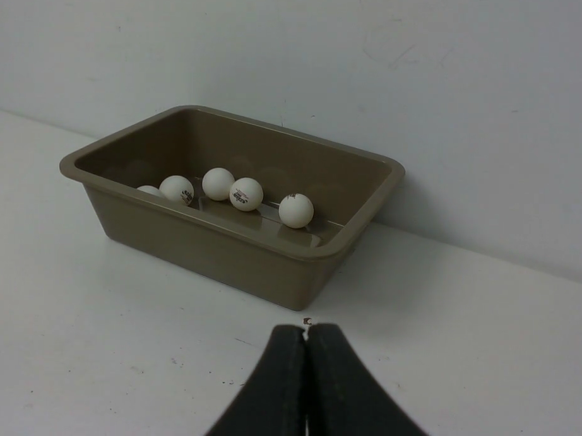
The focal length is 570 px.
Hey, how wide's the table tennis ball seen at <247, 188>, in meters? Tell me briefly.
In reality, the table tennis ball seen at <247, 188> is 0.040 m wide.
